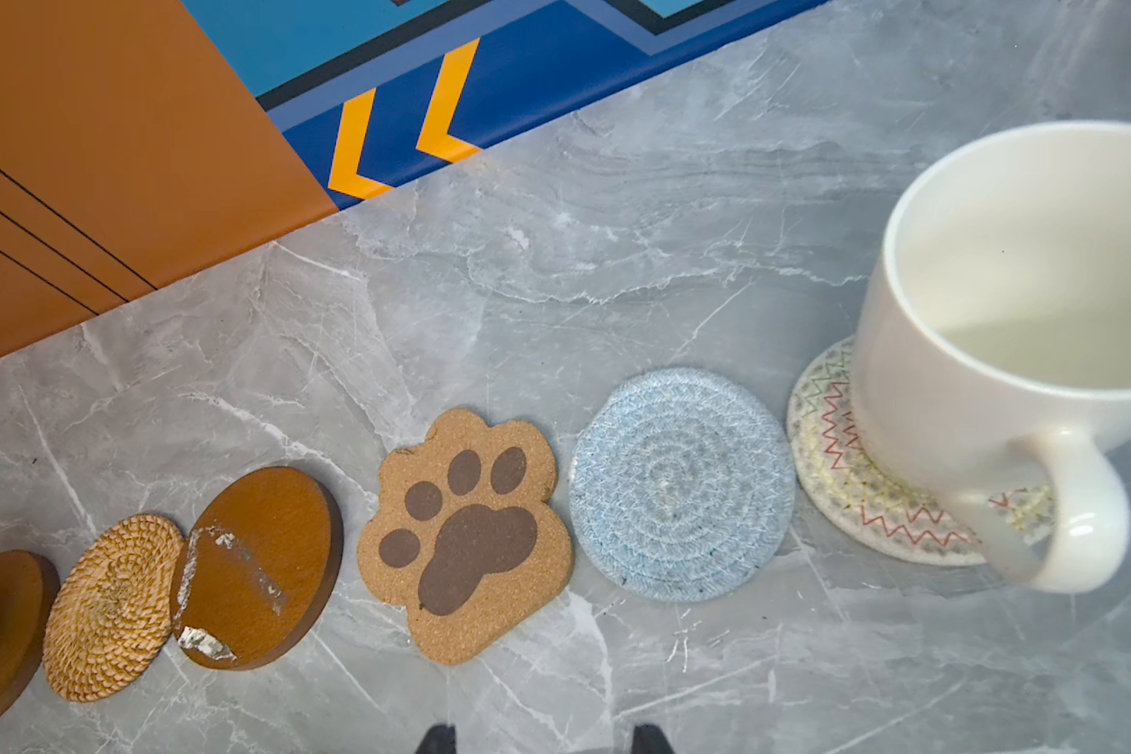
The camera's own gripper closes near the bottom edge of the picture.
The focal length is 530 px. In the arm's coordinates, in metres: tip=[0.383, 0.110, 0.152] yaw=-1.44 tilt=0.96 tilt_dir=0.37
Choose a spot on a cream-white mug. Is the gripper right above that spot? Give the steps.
Cream-white mug: pixel (1091, 266)
Spot straight below the gripper: (655, 737)
Gap right in the picture ~ 0.155 m
Gap up in the picture ~ 0.122 m
Picture right, in the arm's axes = (cos(yaw), sin(yaw)) = (cos(-1.44), sin(-1.44)) = (0.130, -0.991)
Picture up, in the arm's axes = (-sin(yaw), cos(yaw)) = (0.991, 0.130)
Move = gap right * picture right + gap up * picture up = 0.155 * (0.130, -0.991) + 0.122 * (0.991, 0.130) = (0.141, -0.138) m
Target = tip + move = (0.383, 0.110) + (0.141, -0.138) = (0.524, -0.028) m
Distance to move = sqrt(0.141**2 + (-0.138)**2) = 0.197 m
Lined up (within 0.02 m)? 0.197 >= 0.02, so no
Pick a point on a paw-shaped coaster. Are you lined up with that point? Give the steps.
Paw-shaped coaster: pixel (463, 549)
Spot straight below the gripper: (655, 737)
Gap right in the picture ~ -0.089 m
Gap up in the picture ~ 0.079 m
Picture right, in the arm's axes = (cos(yaw), sin(yaw)) = (cos(-1.44), sin(-1.44)) = (0.130, -0.991)
Picture up, in the arm's axes = (-sin(yaw), cos(yaw)) = (0.991, 0.130)
Move = gap right * picture right + gap up * picture up = -0.089 * (0.130, -0.991) + 0.079 * (0.991, 0.130) = (0.067, 0.098) m
Target = tip + move = (0.383, 0.110) + (0.067, 0.098) = (0.450, 0.208) m
Distance to move = sqrt(0.067**2 + 0.098**2) = 0.119 m
Lined up (within 0.02 m)? 0.119 >= 0.02, so no
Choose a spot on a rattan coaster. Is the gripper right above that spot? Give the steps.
Rattan coaster: pixel (110, 617)
Spot straight below the gripper: (655, 737)
Gap right in the picture ~ -0.328 m
Gap up in the picture ~ 0.062 m
Picture right, in the arm's axes = (cos(yaw), sin(yaw)) = (cos(-1.44), sin(-1.44)) = (0.130, -0.991)
Picture up, in the arm's axes = (-sin(yaw), cos(yaw)) = (0.991, 0.130)
Move = gap right * picture right + gap up * picture up = -0.328 * (0.130, -0.991) + 0.062 * (0.991, 0.130) = (0.019, 0.333) m
Target = tip + move = (0.383, 0.110) + (0.019, 0.333) = (0.402, 0.443) m
Distance to move = sqrt(0.019**2 + 0.333**2) = 0.334 m
Lined up (within 0.02 m)? 0.334 >= 0.02, so no
